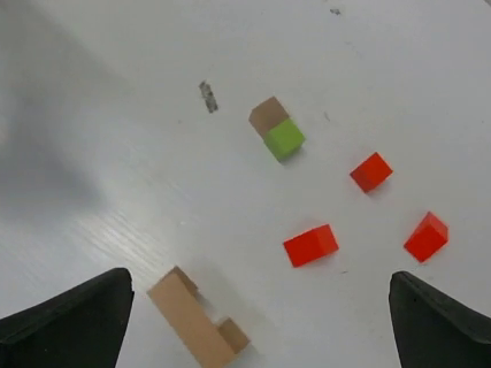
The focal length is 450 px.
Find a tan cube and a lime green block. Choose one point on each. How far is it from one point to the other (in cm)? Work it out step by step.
Tan cube: pixel (266, 116), depth ≈ 40.0 cm
Lime green block: pixel (285, 140), depth ≈ 40.0 cm
Difference across the image ≈ 2.8 cm
Depth difference = 40.0 - 40.0 = 0.0 cm
Distance = sqrt(difference across the image^2 + depth difference^2) = sqrt(2.8^2 + 0.0^2) = 2.8 cm
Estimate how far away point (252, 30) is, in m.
0.44
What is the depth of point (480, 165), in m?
0.46
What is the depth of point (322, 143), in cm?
43.3
